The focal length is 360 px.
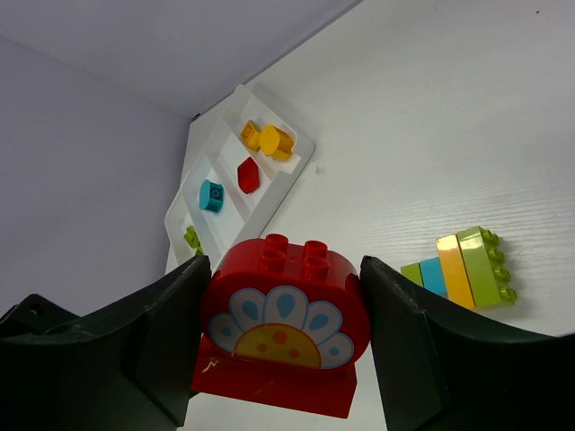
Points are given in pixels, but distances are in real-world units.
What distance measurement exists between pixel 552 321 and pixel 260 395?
0.813 ft

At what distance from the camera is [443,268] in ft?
0.998

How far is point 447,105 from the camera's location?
374 millimetres

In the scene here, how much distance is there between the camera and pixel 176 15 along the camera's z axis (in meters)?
0.612

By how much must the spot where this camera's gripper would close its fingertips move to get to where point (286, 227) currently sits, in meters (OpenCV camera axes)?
(0.003, -0.001, 0.379)

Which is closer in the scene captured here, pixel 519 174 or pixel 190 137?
pixel 519 174

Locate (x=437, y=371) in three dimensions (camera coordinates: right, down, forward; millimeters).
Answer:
(31, 32, 71)

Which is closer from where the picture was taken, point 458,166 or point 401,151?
point 458,166

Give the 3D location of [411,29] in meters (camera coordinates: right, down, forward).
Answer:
(0.158, -0.231, 0.438)

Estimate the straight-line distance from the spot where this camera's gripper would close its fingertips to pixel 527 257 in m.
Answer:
0.241

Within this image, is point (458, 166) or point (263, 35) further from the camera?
point (263, 35)

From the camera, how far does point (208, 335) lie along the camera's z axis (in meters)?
0.128

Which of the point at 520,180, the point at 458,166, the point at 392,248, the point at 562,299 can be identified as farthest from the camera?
the point at 392,248

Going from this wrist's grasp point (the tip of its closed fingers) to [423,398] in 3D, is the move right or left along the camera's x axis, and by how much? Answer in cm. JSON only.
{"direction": "right", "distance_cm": 3.1}

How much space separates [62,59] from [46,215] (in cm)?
34.4

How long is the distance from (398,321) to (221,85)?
0.792m

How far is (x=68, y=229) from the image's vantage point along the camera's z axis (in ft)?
2.414

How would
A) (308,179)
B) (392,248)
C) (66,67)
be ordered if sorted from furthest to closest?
(66,67)
(308,179)
(392,248)

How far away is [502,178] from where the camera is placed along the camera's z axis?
1.034ft

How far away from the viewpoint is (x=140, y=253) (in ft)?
2.709

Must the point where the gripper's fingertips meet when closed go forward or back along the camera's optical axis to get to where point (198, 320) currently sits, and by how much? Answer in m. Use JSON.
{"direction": "back", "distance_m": 0.021}

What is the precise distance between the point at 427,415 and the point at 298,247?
7.7 centimetres

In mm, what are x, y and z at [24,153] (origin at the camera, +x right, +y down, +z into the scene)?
(-523, -123, 704)

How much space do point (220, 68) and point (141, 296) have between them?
28.62 inches

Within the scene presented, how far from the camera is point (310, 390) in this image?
0.439 feet

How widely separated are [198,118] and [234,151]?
0.858ft

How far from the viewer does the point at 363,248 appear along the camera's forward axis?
0.412m
